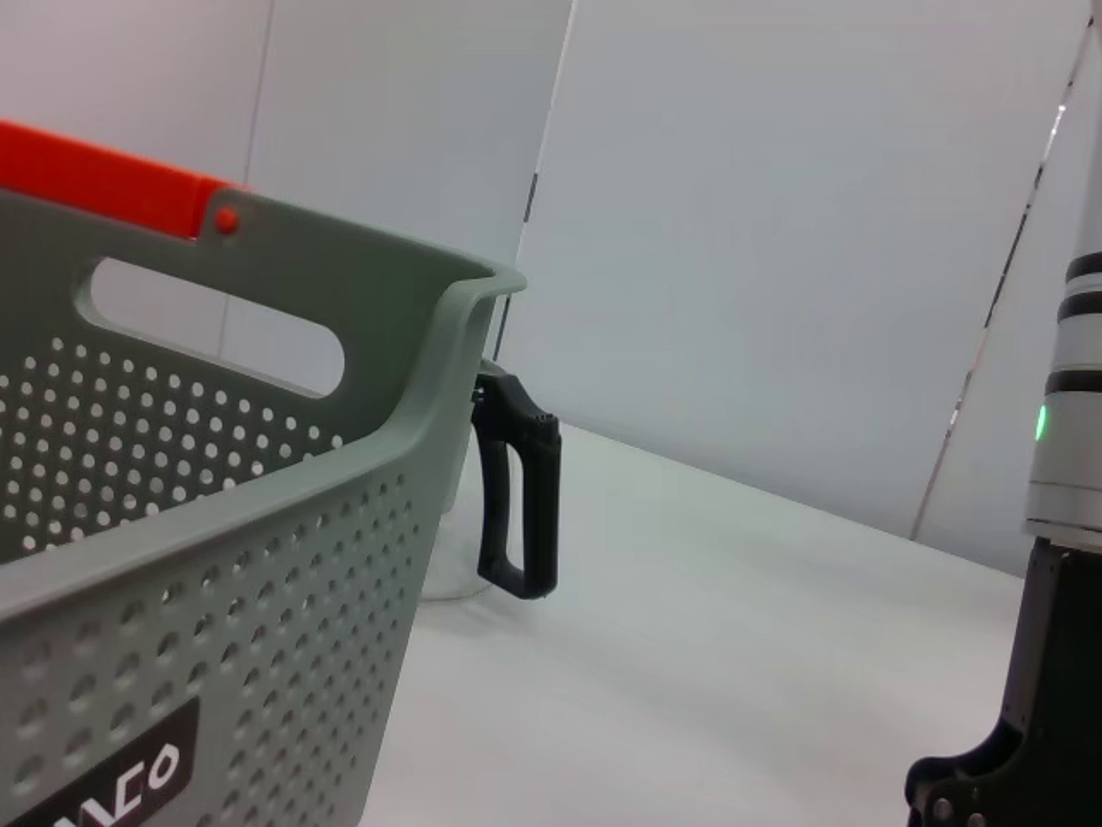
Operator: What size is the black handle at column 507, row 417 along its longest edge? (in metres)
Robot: About 0.111 metres
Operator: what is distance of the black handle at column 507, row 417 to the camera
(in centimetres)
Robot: About 50.1 centimetres
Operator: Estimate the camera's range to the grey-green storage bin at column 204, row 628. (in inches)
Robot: About 8.0 inches
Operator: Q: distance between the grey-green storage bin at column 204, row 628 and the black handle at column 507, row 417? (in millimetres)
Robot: About 304 millimetres
